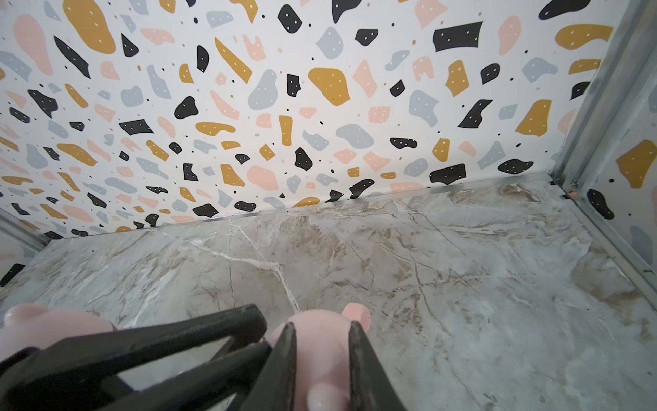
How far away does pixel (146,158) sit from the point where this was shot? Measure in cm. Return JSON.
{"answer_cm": 43.6}
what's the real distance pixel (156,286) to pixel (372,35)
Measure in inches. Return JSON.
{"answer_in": 19.5}
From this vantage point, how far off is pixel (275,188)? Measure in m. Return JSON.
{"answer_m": 0.459}
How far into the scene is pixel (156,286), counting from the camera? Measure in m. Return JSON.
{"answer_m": 0.402}
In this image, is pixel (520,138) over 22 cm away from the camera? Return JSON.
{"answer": true}
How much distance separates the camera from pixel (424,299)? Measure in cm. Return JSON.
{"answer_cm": 27.5}
